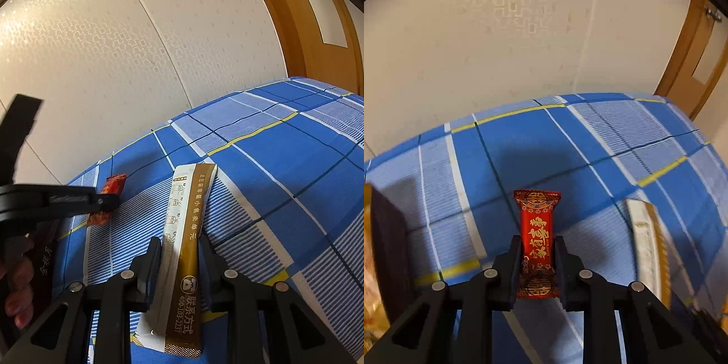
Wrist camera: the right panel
Compute the depth difference, pixel <620, 95> minus pixel <420, 147>. (Unit: m) Return JSON.
Answer:
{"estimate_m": 0.121}
In this image, is pixel <521, 119> over 0.29 m away from the camera? Return JSON.
Answer:
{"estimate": false}
Find the depth of pixel <502, 166>. (Unit: m) Return JSON.
Answer:
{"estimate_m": 0.168}
Pixel <509, 70> to pixel <521, 119>, how far in m? Return JSON.
Answer:
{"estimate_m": 0.099}
Need depth of pixel <558, 119> from the camera. (Unit: m) Return JSON.
Answer:
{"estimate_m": 0.219}
From where this photo was taken, how far away is pixel <509, 70> in m? Return JSON.
Answer:
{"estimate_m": 0.224}
